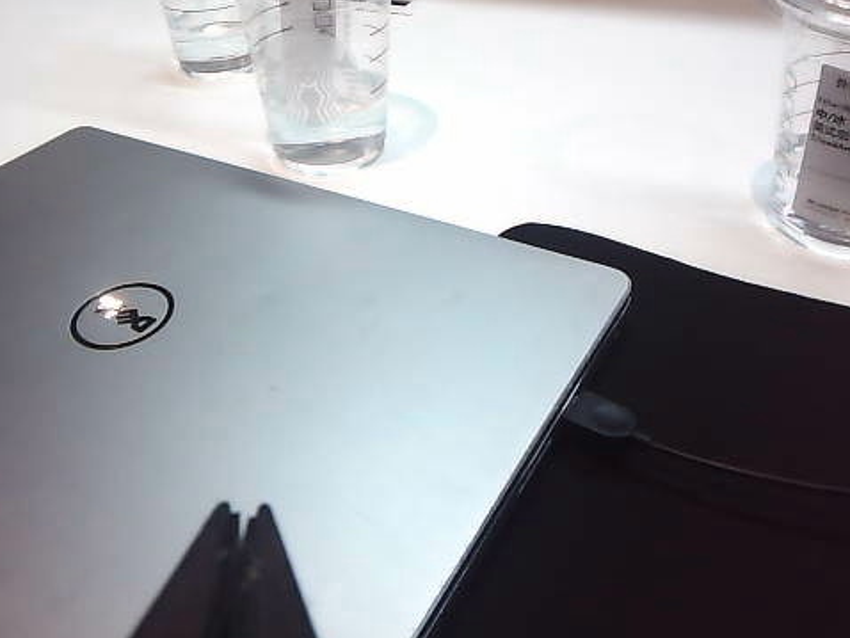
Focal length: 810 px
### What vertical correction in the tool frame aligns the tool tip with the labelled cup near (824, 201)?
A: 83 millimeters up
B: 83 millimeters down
B

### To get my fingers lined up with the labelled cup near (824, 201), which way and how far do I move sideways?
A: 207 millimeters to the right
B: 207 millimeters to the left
A

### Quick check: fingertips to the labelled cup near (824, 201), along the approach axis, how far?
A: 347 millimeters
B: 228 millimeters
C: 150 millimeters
B

